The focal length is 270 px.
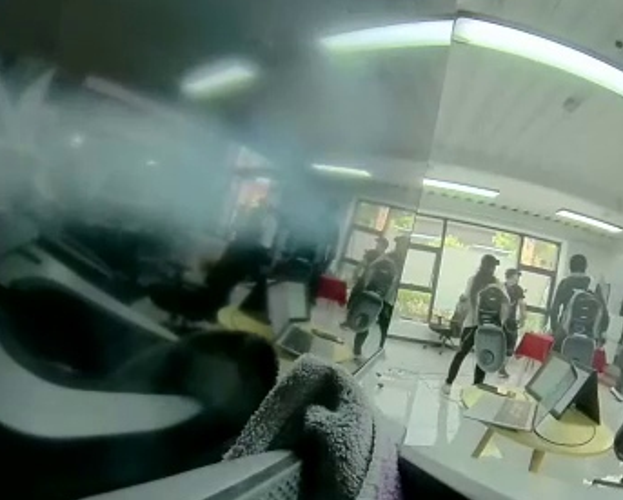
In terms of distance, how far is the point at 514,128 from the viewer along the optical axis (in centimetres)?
249.7

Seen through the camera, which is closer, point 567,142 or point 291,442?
point 291,442

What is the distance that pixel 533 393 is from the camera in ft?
2.824

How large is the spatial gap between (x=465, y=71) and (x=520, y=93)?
0.561 metres

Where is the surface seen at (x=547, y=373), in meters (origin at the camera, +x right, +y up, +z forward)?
(1.045, -0.504, 0.863)

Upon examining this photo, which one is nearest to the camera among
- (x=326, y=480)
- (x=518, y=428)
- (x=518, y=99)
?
(x=326, y=480)

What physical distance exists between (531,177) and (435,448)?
366.3cm

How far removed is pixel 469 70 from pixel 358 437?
111.53 inches

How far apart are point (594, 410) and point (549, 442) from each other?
0.362 meters

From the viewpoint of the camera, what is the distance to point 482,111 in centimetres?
245.9

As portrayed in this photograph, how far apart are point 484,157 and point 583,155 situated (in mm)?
1269

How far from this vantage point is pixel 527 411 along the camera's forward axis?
0.669m

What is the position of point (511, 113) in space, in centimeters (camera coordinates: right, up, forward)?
(192.6, 148.9, 231.1)

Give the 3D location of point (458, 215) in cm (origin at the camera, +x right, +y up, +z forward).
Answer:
(302.7, 82.6, 533.2)

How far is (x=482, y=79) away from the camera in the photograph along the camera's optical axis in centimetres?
204.5

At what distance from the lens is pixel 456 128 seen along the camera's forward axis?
9.468ft

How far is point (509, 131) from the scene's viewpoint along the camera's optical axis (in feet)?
8.485

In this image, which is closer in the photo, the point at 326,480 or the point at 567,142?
the point at 326,480

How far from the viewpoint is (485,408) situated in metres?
0.729

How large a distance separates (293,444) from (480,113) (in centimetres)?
333.5

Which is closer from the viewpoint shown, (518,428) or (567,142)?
(518,428)

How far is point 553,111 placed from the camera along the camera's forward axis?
2018 millimetres

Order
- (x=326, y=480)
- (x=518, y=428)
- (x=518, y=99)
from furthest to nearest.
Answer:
(x=518, y=99) > (x=518, y=428) > (x=326, y=480)
